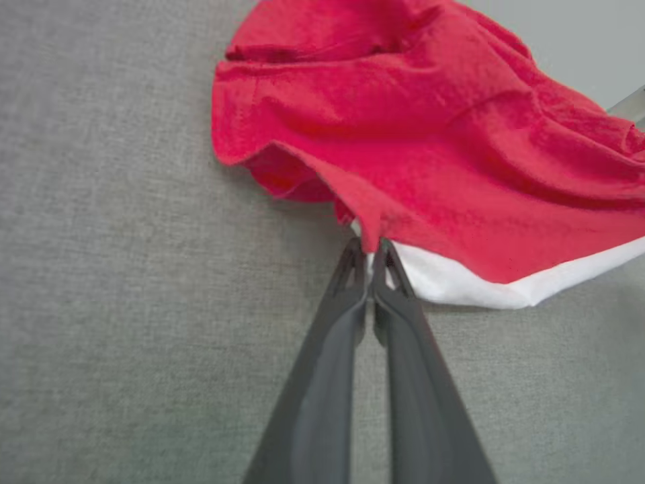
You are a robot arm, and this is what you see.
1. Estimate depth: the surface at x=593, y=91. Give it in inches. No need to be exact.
33 inches
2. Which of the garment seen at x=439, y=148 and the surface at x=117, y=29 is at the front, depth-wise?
the surface at x=117, y=29
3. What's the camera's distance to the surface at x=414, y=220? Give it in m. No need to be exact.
0.16 metres
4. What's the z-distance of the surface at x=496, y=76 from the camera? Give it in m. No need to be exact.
0.17 metres
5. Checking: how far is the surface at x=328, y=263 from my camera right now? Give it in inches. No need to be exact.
6 inches
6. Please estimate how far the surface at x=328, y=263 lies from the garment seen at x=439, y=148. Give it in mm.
108 millimetres
